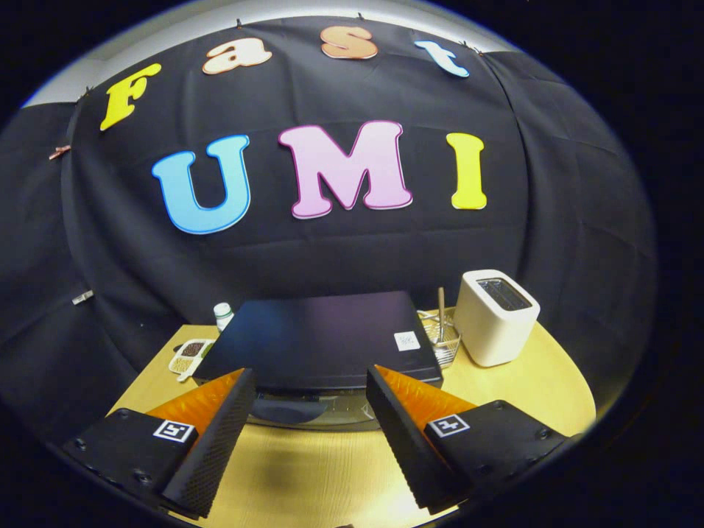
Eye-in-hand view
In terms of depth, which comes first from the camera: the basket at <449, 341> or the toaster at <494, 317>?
the toaster

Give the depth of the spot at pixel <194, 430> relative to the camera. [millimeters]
around 54 mm

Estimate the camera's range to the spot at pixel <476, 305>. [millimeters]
around 451 mm

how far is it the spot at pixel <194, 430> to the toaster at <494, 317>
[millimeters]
around 456 mm

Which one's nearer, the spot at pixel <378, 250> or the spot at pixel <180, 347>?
the spot at pixel <180, 347>

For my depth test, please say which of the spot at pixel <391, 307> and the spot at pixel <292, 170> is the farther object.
the spot at pixel <292, 170>

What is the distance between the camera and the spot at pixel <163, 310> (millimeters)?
around 658 mm

